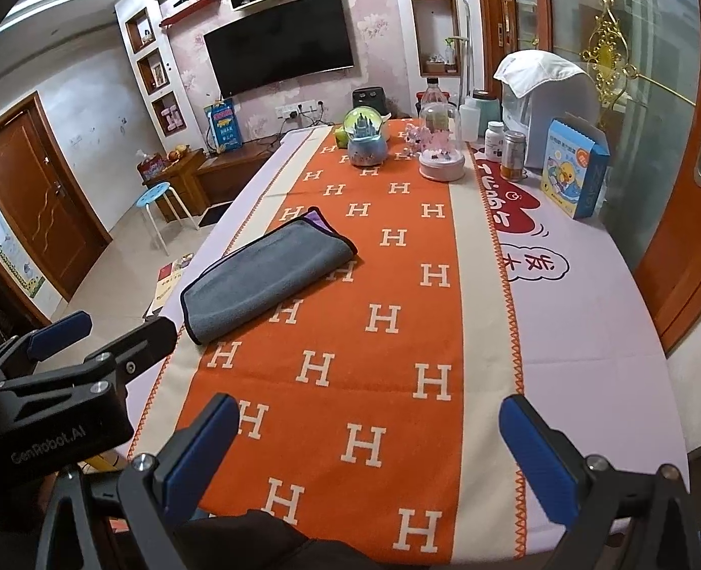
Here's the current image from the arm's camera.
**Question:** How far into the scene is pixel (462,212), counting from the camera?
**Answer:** 55.5cm

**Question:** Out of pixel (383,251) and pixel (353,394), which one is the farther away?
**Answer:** Pixel (383,251)

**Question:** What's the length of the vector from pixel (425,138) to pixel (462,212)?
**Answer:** 27.3cm

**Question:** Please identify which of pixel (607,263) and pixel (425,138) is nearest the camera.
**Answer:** Pixel (607,263)

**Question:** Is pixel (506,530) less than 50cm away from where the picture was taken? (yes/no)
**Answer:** Yes

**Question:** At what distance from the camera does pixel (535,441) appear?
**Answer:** 7.7cm

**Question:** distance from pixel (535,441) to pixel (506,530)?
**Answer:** 24.9cm

